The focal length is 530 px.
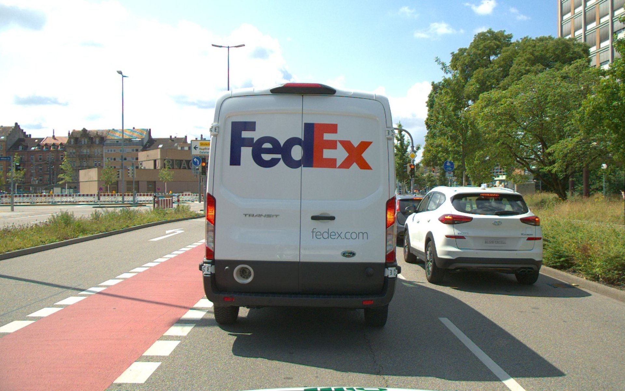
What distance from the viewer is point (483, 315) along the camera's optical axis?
674cm

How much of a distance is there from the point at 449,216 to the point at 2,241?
10368 mm

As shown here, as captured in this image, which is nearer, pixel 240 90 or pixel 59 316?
pixel 240 90

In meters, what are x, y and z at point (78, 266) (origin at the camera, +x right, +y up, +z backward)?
(-4.69, -1.39, -10.33)

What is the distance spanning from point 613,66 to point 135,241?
17221 mm

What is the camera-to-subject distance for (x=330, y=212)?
16.9 feet

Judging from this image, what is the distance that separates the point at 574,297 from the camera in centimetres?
799

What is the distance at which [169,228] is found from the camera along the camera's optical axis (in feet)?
67.2

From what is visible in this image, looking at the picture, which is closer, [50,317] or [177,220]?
[50,317]

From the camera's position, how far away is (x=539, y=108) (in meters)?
32.1

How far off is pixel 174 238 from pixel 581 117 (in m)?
14.0

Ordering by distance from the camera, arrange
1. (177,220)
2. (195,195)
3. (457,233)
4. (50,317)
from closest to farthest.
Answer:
(50,317) < (457,233) < (177,220) < (195,195)

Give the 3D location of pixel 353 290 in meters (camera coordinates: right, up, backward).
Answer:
(0.34, -0.90, -5.10)

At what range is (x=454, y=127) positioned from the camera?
19641 millimetres

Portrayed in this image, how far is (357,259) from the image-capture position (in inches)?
201

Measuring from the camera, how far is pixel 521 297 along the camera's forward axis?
7.94 meters

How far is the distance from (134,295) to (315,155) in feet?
13.7

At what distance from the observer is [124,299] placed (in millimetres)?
7509

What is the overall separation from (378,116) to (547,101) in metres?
29.0

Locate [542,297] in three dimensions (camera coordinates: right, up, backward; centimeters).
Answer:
(340, -152, -795)

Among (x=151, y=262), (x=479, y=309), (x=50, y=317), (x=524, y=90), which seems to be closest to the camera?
(x=50, y=317)

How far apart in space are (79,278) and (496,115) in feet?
97.0
